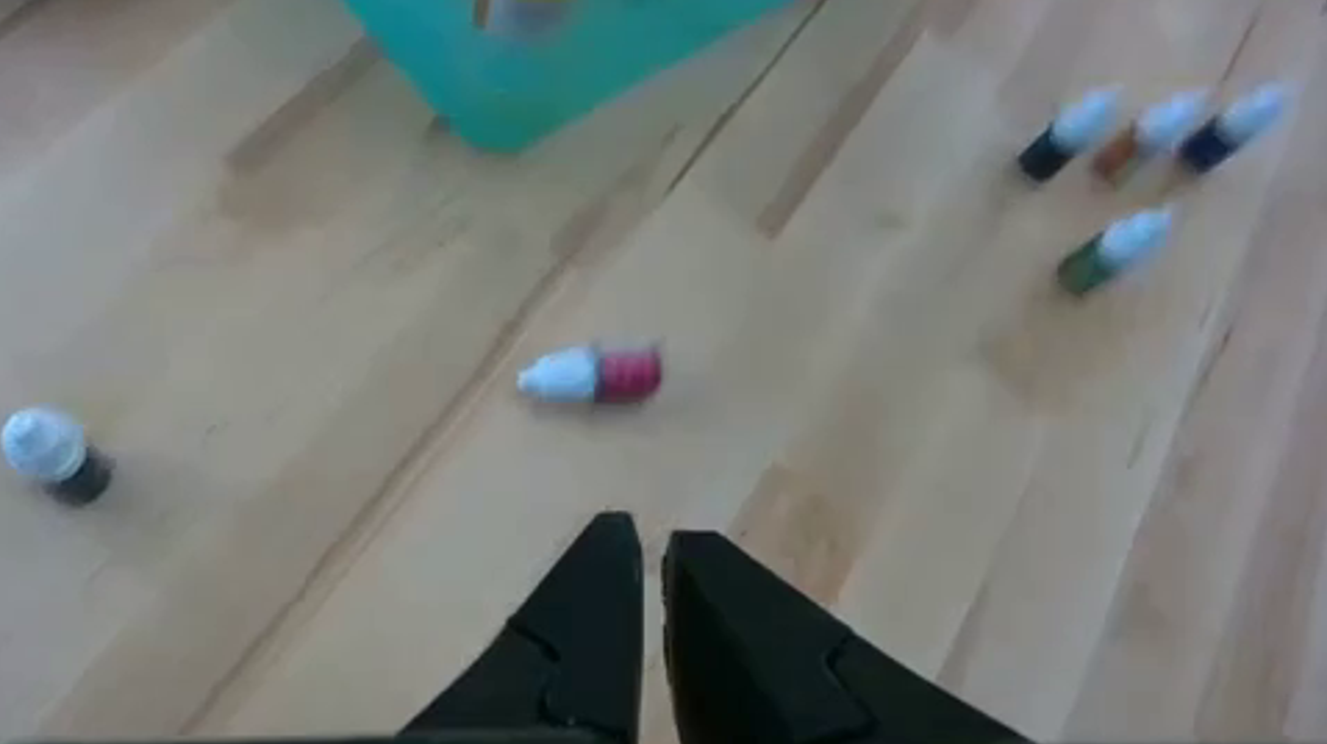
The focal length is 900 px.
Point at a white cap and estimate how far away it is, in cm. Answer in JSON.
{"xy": [45, 434], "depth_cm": 23.1}
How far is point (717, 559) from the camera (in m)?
0.09
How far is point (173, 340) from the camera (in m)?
0.29
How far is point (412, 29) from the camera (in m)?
0.32
